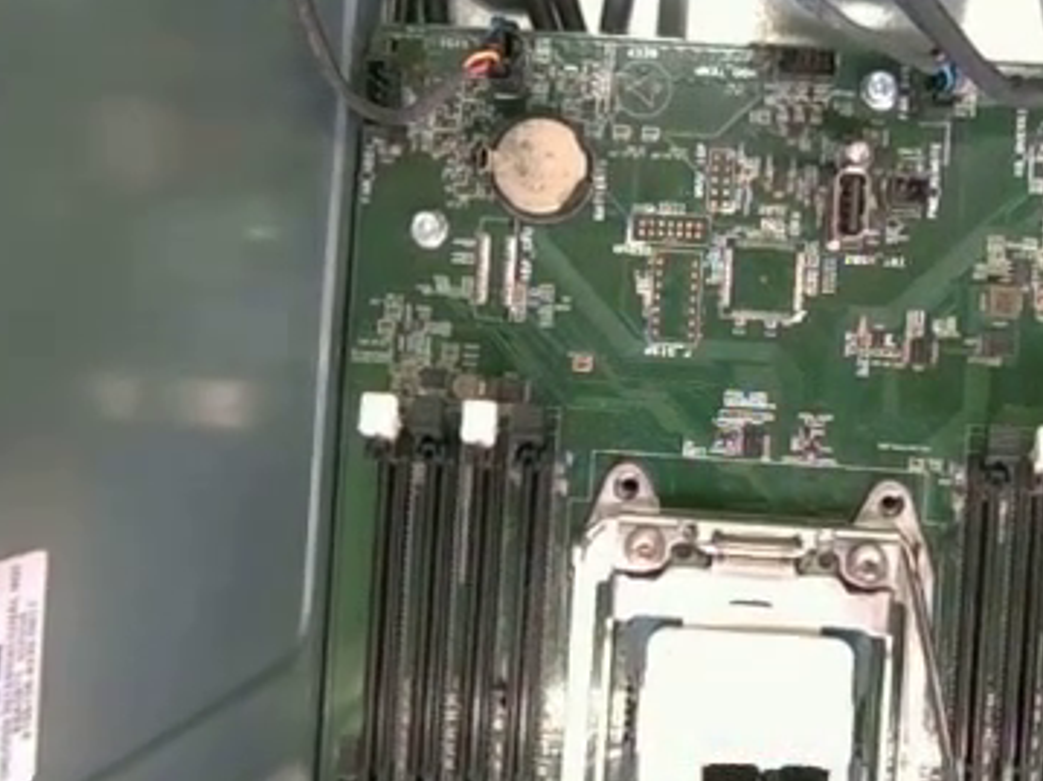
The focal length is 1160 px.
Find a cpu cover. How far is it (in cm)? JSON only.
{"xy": [753, 558], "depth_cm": 23.9}
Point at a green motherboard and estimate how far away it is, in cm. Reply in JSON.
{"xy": [765, 285], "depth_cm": 24.6}
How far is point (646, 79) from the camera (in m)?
0.25
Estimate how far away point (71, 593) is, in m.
0.15
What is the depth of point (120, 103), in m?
0.15
